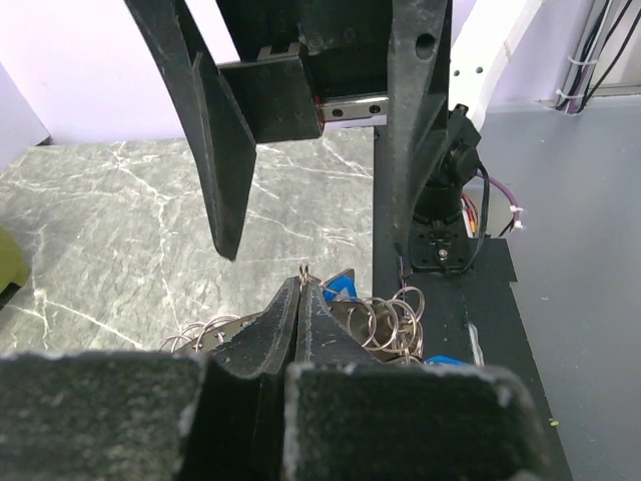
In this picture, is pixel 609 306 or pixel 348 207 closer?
pixel 609 306

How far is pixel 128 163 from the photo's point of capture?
2.302 feet

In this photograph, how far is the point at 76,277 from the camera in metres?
0.518

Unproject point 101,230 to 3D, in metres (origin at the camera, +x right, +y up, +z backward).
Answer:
(-0.323, 0.018, -0.579)

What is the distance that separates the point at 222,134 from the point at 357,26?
0.075 meters

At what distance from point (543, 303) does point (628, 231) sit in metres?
0.160

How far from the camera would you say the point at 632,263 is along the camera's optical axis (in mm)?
427

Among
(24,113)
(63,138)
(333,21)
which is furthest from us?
(63,138)

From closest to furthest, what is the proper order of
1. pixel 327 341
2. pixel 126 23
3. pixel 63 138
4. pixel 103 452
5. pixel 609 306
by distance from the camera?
1. pixel 103 452
2. pixel 327 341
3. pixel 609 306
4. pixel 126 23
5. pixel 63 138

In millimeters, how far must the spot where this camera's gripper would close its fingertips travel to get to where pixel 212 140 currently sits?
76

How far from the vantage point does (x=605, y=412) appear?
328 mm

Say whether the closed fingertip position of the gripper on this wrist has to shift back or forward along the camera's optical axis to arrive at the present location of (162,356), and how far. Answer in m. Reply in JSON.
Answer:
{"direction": "back", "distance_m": 0.114}

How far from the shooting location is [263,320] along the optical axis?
0.101 meters

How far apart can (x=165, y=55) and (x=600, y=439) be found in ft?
1.331

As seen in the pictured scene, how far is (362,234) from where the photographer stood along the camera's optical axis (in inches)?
20.06

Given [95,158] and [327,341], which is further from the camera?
[95,158]

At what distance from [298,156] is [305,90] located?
46.8 cm

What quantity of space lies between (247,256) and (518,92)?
549 mm

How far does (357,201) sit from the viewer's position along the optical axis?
557 mm

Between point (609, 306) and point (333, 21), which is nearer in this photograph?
point (333, 21)

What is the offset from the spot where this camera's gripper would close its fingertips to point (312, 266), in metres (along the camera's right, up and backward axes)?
(-0.002, -0.011, -0.334)

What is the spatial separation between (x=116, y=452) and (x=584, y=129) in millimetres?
749

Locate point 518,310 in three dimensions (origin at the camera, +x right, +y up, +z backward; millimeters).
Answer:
(206, -69, -402)

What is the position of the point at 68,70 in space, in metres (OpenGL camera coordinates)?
(-0.465, 0.319, -0.718)

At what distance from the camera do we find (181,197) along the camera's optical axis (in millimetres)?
611

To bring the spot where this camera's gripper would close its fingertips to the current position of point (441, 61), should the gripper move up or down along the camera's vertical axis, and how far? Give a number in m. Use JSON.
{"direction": "up", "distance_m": 0.088}

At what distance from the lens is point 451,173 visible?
1.355 feet
